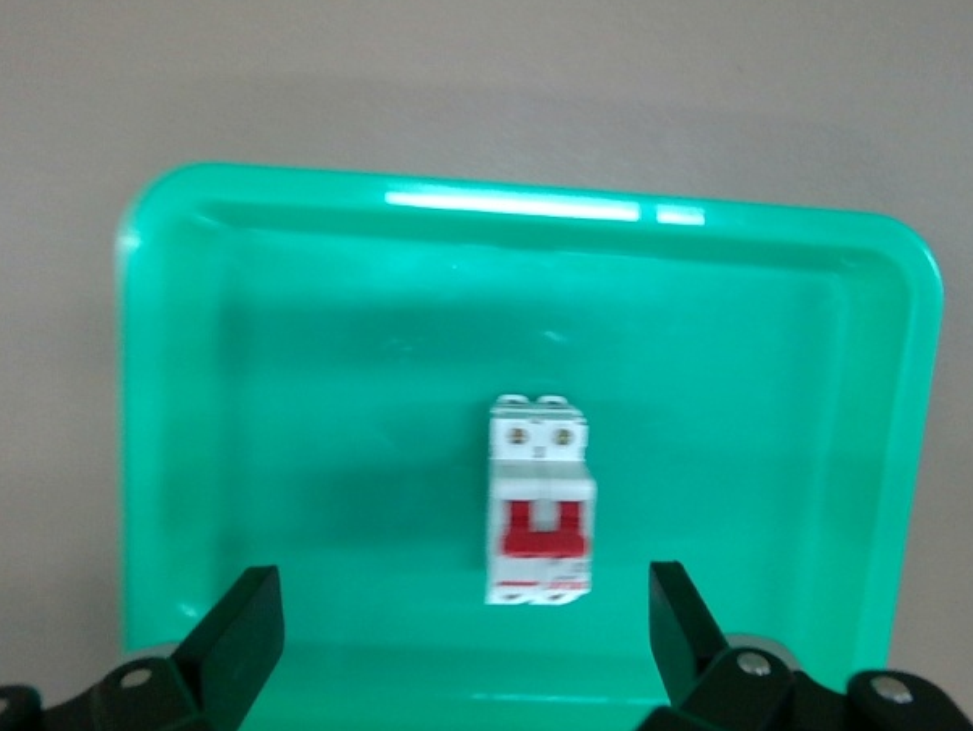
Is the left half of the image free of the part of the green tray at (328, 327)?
No
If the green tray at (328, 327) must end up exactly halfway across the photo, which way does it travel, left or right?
Right
